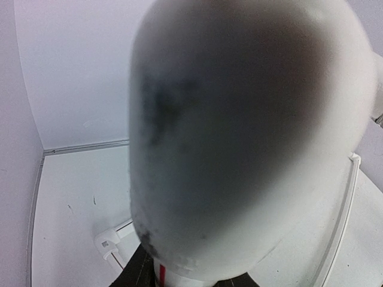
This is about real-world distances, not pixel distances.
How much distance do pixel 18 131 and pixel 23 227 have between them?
22.2cm

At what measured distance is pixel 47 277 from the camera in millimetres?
261

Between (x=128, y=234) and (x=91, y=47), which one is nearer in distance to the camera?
(x=128, y=234)

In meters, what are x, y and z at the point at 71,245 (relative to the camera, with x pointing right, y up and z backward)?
(-0.232, -0.213, -0.329)

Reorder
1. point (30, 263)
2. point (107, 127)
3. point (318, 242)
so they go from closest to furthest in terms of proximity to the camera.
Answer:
1. point (30, 263)
2. point (318, 242)
3. point (107, 127)

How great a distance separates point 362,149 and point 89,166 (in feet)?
3.366

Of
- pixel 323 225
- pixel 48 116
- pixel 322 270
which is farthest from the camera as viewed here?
pixel 48 116

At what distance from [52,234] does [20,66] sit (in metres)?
0.409

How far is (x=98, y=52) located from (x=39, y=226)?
43.7 cm

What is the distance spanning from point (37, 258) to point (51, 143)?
36.4 centimetres

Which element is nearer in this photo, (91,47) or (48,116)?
(91,47)

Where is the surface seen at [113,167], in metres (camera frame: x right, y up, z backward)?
(-0.196, -0.075, -0.520)

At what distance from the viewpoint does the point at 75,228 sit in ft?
1.185

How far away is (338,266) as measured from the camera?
1.075 ft

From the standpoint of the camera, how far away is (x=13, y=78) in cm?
33.6

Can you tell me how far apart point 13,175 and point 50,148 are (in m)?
0.240

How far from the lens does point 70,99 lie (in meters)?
0.493

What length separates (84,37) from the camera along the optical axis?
41.1 centimetres

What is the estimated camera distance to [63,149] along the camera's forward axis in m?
0.551

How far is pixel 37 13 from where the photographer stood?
0.324 metres

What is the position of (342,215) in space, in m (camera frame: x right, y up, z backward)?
(0.463, -0.222, -0.451)

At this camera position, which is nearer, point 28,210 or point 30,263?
point 30,263

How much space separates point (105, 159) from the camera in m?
0.538
